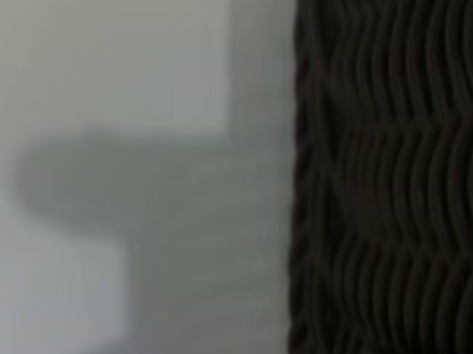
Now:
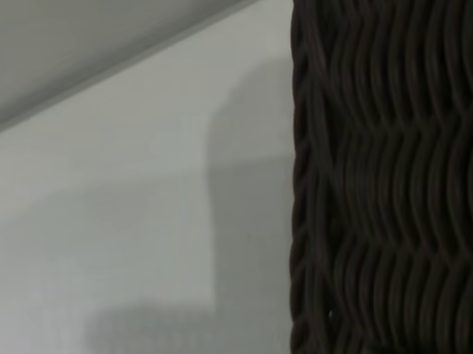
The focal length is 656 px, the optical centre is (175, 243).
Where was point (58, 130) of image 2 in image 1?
out of view
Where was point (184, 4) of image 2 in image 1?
out of view
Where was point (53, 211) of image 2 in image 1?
out of view
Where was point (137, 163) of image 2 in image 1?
out of view
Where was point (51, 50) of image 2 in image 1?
out of view
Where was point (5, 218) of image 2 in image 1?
out of view
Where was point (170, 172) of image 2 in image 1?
out of view
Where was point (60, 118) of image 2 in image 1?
out of view
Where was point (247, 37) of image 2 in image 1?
out of view
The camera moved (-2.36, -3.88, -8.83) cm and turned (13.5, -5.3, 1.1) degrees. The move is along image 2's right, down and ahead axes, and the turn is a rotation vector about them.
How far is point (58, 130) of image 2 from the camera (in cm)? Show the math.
Same point in image 1: out of view, so can't triangulate
Depth by eye ~ 34.5 cm
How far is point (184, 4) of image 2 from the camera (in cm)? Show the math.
Same point in image 1: out of view, so can't triangulate
Depth by eye ~ 35.2 cm
